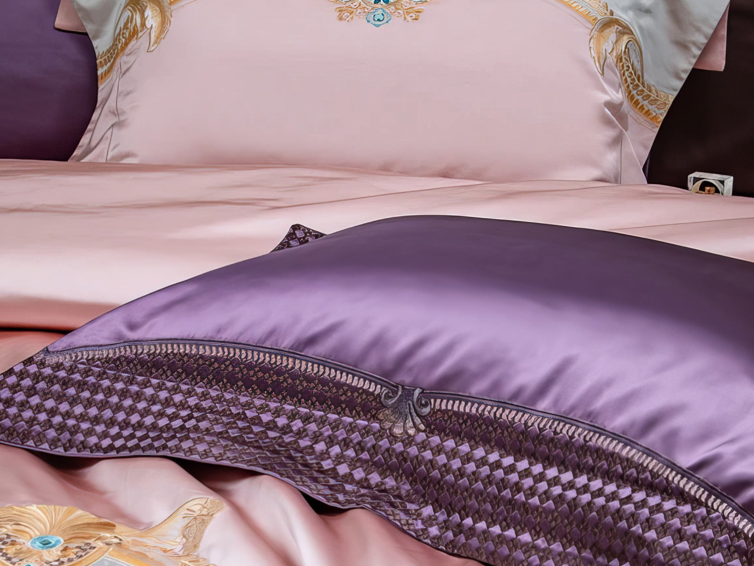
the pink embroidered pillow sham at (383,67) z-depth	178 centimeters
